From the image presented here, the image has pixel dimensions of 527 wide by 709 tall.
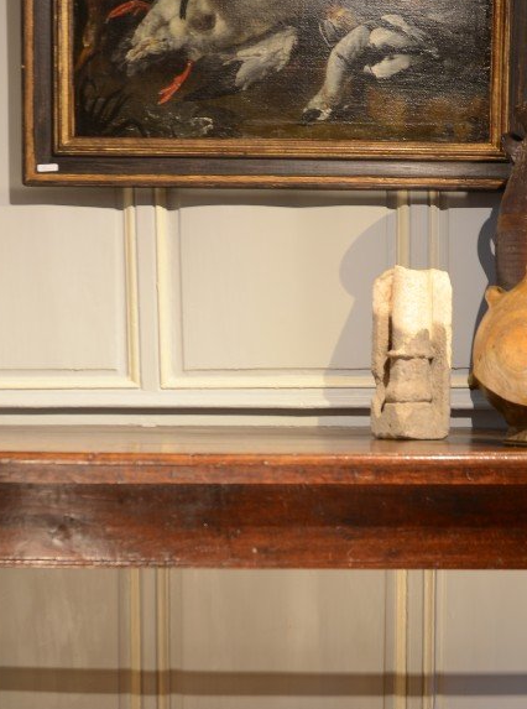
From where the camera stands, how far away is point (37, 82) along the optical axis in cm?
300

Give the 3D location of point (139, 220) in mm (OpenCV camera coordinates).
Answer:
(-356, -382, 3057)

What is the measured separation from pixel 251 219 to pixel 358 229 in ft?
1.01

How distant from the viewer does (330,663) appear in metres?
3.08

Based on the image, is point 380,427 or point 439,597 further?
point 439,597

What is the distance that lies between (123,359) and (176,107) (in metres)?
0.73

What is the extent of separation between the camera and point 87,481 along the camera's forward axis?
87.6 inches

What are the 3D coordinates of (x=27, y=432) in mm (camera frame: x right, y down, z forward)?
(-604, 201, 2720)

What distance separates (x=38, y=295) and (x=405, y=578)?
135 centimetres

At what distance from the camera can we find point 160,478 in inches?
85.9

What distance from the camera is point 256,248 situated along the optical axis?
3058mm

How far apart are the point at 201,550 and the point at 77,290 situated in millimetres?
1082

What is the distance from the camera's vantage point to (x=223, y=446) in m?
2.32

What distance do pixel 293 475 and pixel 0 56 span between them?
1635mm

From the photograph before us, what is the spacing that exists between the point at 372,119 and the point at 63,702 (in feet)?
6.28

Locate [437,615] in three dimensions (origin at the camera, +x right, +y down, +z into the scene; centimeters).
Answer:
(51, 77, 307)

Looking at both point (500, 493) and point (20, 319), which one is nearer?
point (500, 493)

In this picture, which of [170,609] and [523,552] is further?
[170,609]

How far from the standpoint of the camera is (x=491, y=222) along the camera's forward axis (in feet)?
9.98

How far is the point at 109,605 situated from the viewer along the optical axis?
3.10 m

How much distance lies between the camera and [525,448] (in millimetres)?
2319
